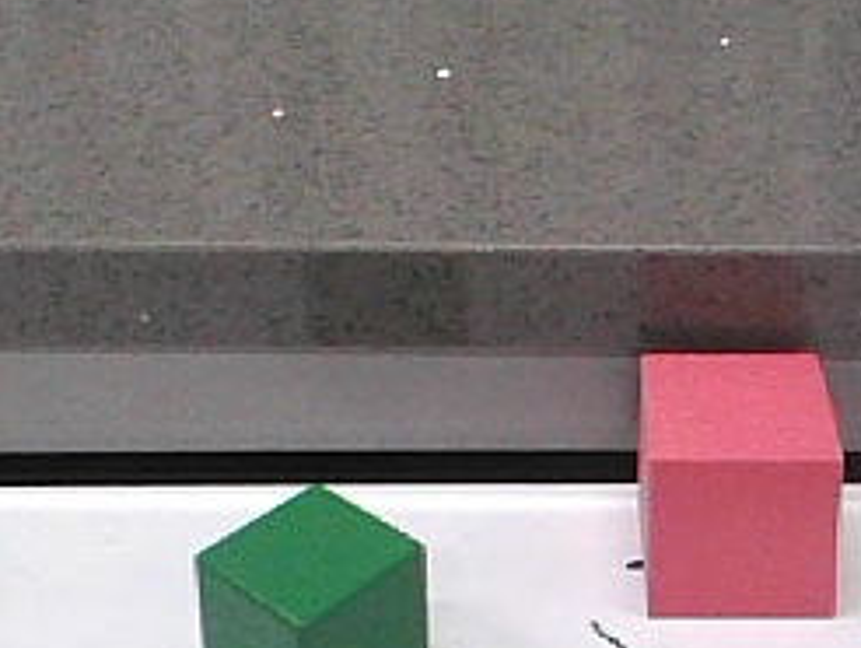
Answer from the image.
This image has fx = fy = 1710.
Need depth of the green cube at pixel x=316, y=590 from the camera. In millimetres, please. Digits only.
477
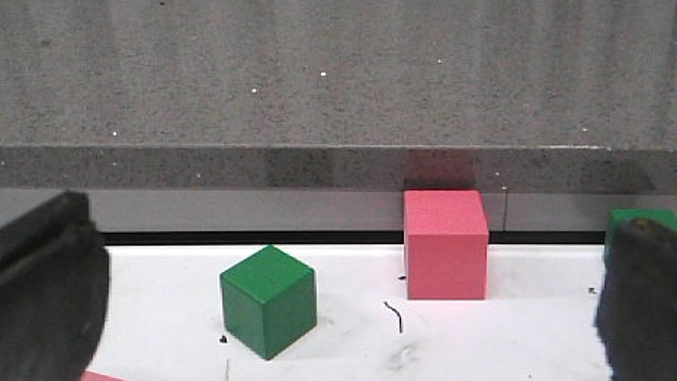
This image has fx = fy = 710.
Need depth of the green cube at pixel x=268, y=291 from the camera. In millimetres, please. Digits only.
474
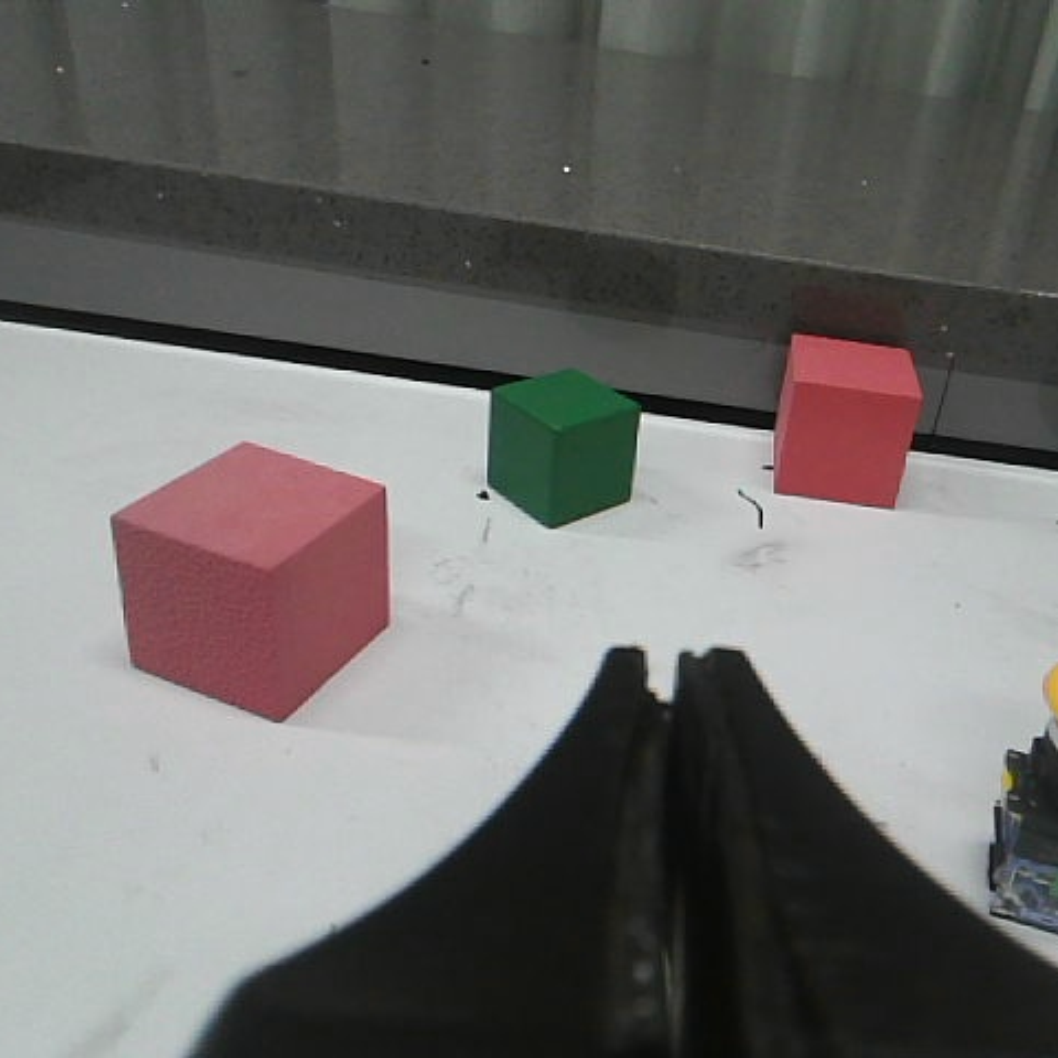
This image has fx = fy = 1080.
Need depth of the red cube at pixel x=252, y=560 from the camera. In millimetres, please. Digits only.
317
